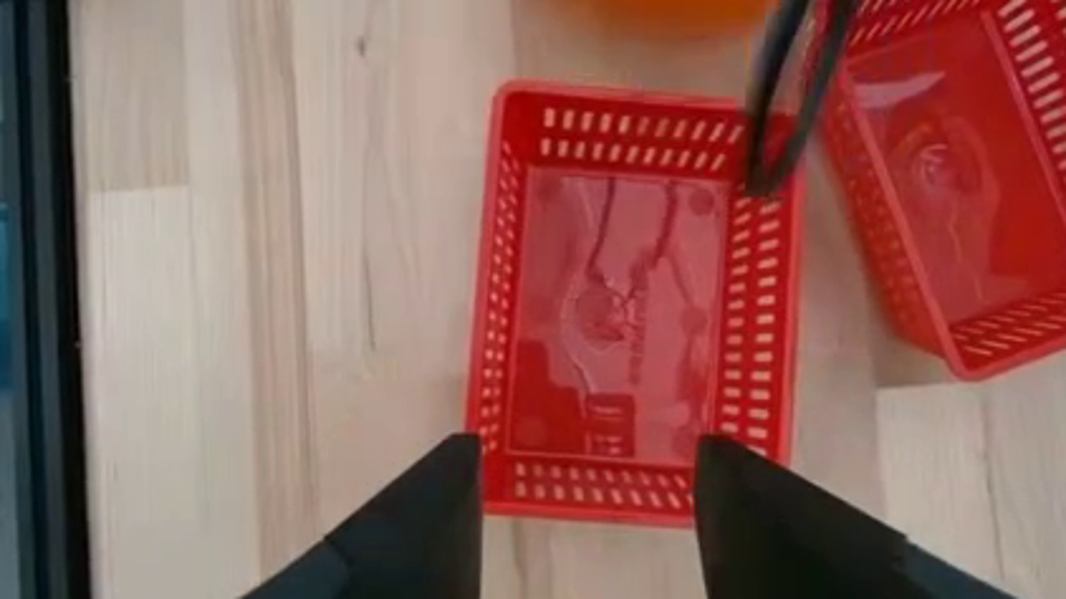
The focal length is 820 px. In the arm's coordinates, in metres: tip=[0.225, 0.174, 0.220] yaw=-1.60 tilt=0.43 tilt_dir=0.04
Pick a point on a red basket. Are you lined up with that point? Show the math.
Red basket: pixel (1036, 216)
Spot straight below the gripper: (560, 416)
Error right in the picture ≈ 0.205 m
Error up in the picture ≈ 0.085 m
Picture right, in the arm's axes = (cos(yaw), sin(yaw)) = (cos(-1.60), sin(-1.60)) = (-0.029, -1.000)
Picture up, in the arm's axes = (-sin(yaw), cos(yaw)) = (1.000, -0.029)
Move = error right × picture right + error up × picture up = 0.205 × (-0.029, -1.000) + 0.085 × (1.000, -0.029) = (0.079, -0.207) m
Goal = tip + move = (0.225, 0.174) + (0.079, -0.207) = (0.304, -0.033) m
Length of the move = √(0.079² + (-0.207)²) = 0.222 m
Lined up (within 0.02 m)? 0.222 ≥ 0.02, so no
